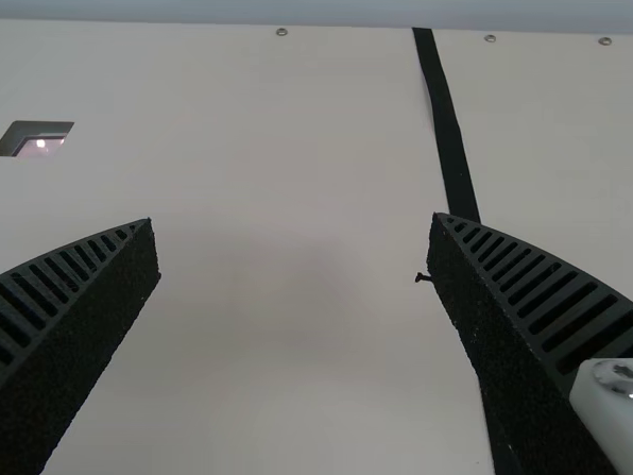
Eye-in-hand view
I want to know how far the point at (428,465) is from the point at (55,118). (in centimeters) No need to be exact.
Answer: ~45 cm
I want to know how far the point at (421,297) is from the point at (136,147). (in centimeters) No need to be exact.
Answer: ~29 cm
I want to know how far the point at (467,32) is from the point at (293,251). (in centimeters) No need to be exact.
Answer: ~38 cm
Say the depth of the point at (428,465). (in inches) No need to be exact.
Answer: I'd say 9 in.
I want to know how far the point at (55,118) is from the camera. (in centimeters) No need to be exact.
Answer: It's about 42 cm away.
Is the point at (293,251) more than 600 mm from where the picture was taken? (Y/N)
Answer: N
